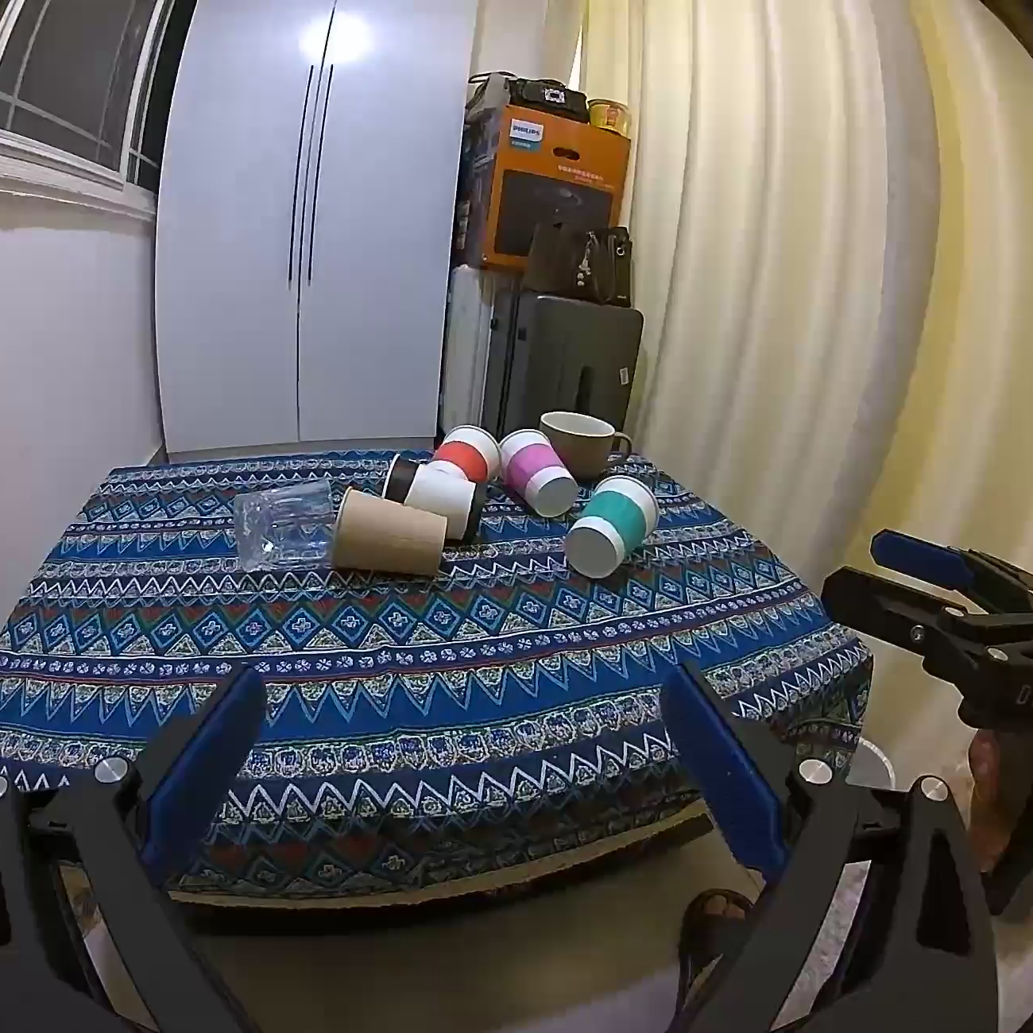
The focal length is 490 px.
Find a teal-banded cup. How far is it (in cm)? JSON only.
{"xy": [613, 525], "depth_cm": 41.4}
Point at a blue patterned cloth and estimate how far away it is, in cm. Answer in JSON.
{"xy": [385, 652], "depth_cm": 32.8}
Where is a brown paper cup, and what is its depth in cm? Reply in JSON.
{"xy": [391, 541], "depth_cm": 38.4}
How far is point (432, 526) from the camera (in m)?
0.392
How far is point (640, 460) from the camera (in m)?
0.712
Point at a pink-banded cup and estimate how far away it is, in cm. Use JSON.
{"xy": [538, 471], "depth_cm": 51.3}
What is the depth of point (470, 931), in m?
0.458
